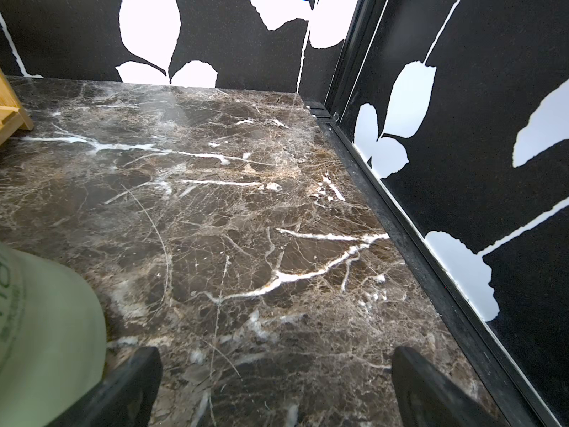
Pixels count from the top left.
Q1. Need depth of pixel (x=47, y=80) from the camera. Reply in plain English.
A1. The camera sees pixel (x=47, y=80) at a depth of 11.9in.

Q2. Determine whether pixel (x=292, y=180) is positioned farther from the camera than pixel (x=294, y=79).
A2. No

Q3. I'd like the distance from the camera to pixel (x=496, y=151). Reply in plain English.
A3. Seen from the camera, pixel (x=496, y=151) lies at a depth of 10.0in.

Q4. Using depth, how far is pixel (x=261, y=18) from pixel (x=292, y=180)? Reply in plain English.
A4. Measured point to point, pixel (x=261, y=18) and pixel (x=292, y=180) are 9.6in apart.

Q5. Tell which is farther away: pixel (x=526, y=265) or pixel (x=292, y=33). Reply in plain English.
A5. From the camera's viewpoint, the farther of pixel (x=526, y=265) and pixel (x=292, y=33) is pixel (x=292, y=33).

Q6. Give me the range from the camera to pixel (x=261, y=18). Reply in plain English.
A6. From the viewpoint of this photo, pixel (x=261, y=18) is 13.8in away.

Q7. Estimate the distance that separates pixel (x=496, y=151) and pixel (x=526, y=265). Reply in plain English.
A7. The distance from pixel (x=496, y=151) to pixel (x=526, y=265) is 4.2in.

